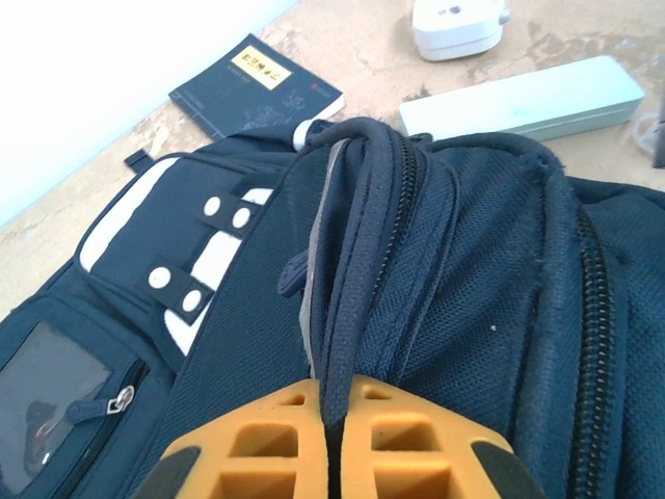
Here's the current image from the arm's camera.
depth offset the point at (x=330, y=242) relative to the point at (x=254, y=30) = -46 cm.
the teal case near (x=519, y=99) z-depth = 37 cm.
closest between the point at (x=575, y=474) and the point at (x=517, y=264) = The point at (x=575, y=474).
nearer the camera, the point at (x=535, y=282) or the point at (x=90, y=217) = The point at (x=535, y=282).
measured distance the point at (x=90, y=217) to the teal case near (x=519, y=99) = 43 cm.
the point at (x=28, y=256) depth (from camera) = 40 cm.
